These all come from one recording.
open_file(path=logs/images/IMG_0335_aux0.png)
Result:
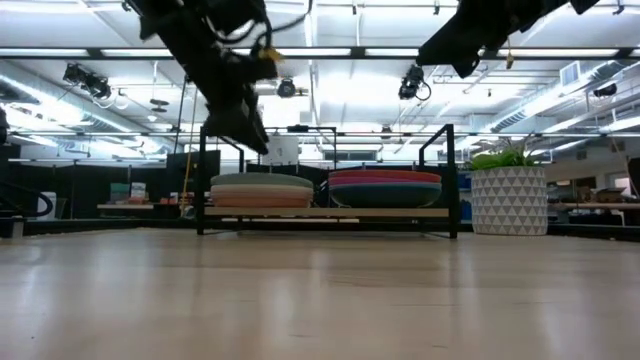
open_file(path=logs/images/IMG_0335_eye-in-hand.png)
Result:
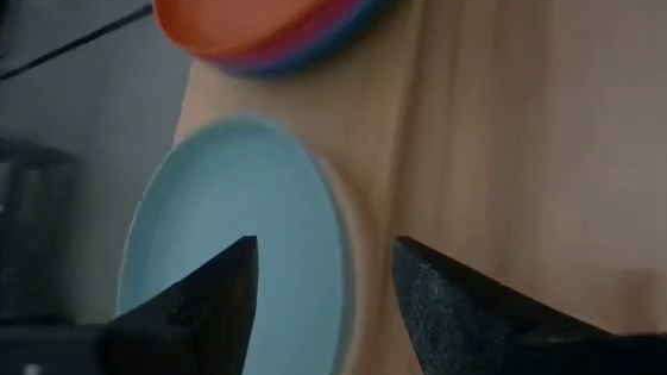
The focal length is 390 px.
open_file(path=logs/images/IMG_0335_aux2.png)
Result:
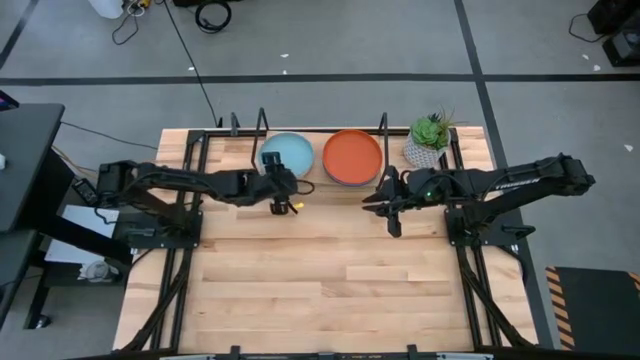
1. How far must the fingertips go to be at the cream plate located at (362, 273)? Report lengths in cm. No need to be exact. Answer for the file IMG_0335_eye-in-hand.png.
7 centimeters
